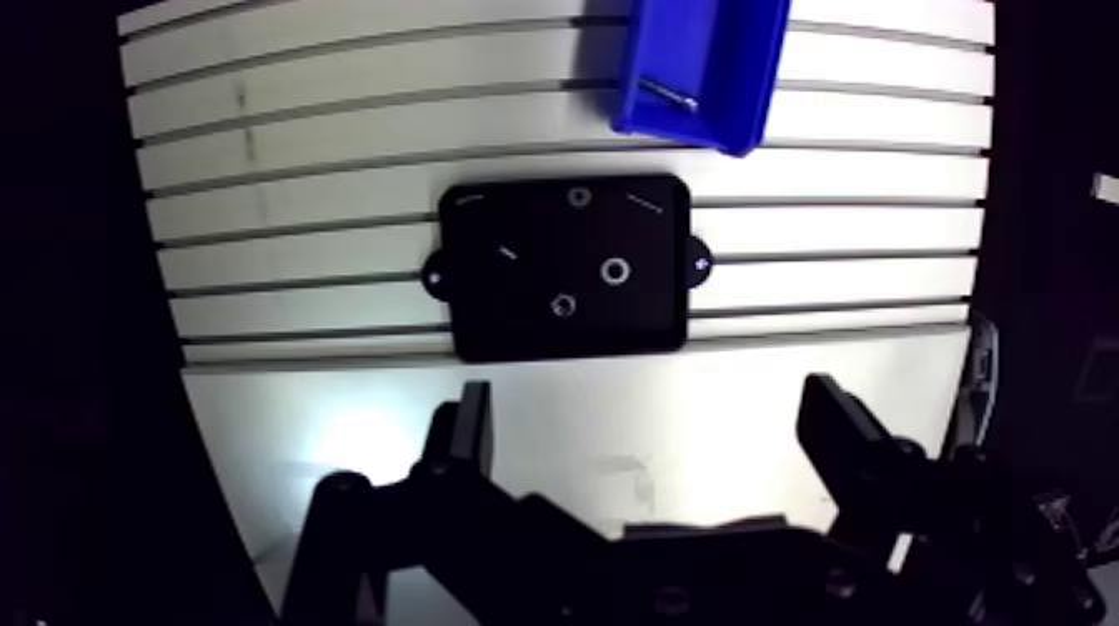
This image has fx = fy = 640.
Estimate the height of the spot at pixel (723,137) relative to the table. 3.1 cm
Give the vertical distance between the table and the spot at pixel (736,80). 2.5 cm
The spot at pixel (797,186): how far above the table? 0.0 cm
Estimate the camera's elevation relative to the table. 50.9 cm
